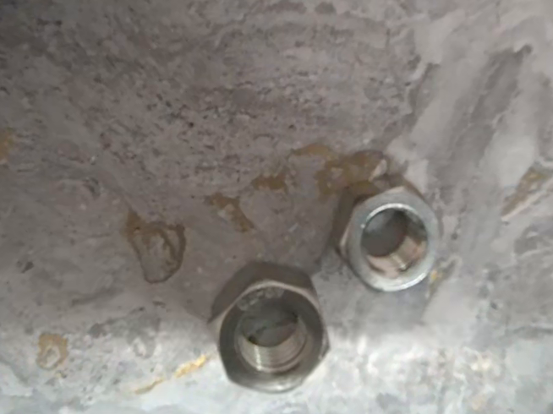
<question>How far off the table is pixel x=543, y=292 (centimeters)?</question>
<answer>About 0.0 cm</answer>
